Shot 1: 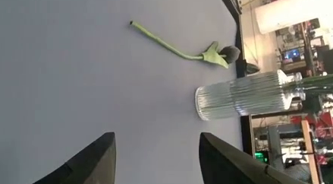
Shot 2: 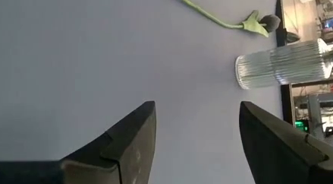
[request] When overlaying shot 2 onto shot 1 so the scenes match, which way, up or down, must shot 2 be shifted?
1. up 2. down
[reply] 2
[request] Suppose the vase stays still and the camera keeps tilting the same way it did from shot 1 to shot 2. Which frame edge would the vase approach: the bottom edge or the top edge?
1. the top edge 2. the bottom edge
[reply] 1
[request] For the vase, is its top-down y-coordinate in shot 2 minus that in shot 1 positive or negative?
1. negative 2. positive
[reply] 1
